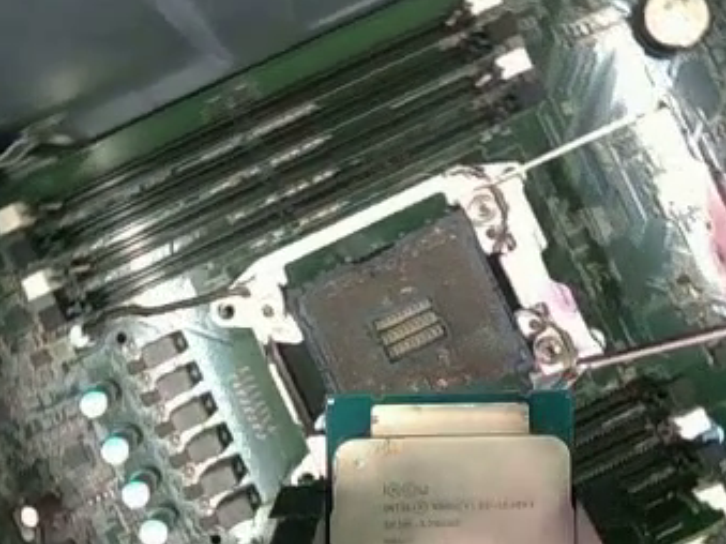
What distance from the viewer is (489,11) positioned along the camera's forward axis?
237mm

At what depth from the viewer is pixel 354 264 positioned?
0.836 feet

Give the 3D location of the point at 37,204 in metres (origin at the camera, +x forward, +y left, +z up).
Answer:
(0.247, 0.093, 0.020)

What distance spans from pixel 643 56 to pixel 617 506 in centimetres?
16.2

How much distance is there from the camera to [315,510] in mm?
144

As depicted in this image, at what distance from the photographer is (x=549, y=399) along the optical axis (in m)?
0.153

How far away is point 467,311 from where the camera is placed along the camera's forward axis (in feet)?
0.835

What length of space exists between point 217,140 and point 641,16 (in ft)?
0.441

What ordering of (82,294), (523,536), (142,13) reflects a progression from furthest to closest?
(82,294), (142,13), (523,536)

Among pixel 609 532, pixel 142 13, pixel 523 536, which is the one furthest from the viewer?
pixel 142 13

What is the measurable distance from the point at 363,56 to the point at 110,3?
10.3 centimetres

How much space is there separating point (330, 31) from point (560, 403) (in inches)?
5.82

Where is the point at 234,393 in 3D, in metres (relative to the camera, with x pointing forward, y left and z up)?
(0.260, 0.038, -0.036)

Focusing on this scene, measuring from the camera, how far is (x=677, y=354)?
258mm

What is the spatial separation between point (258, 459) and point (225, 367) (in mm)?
29

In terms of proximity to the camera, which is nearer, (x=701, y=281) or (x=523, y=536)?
(x=523, y=536)

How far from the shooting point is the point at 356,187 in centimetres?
25.5

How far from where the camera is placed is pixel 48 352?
0.261 metres

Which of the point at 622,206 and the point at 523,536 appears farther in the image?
the point at 622,206

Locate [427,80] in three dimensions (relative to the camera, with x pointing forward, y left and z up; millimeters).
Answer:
(251, -20, 58)

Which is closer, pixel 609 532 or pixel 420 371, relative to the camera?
pixel 609 532

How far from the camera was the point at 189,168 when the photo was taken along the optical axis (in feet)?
0.838

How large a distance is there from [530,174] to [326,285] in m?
0.070
